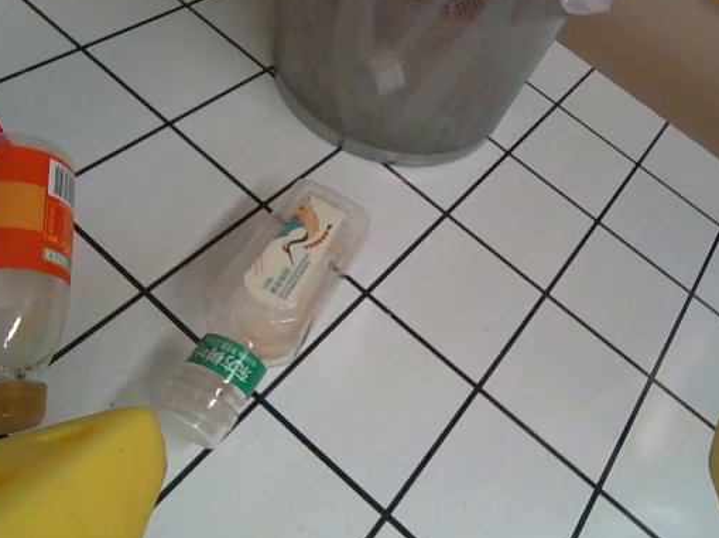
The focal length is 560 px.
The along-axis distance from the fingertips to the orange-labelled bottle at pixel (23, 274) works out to 17.4 centimeters.
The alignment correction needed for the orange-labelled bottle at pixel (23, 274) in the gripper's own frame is 21.1 centimeters left and 7.3 centimeters down.
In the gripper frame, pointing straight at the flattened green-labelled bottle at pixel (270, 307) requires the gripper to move down.
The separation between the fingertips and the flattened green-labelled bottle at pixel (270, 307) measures 23.0 centimeters.
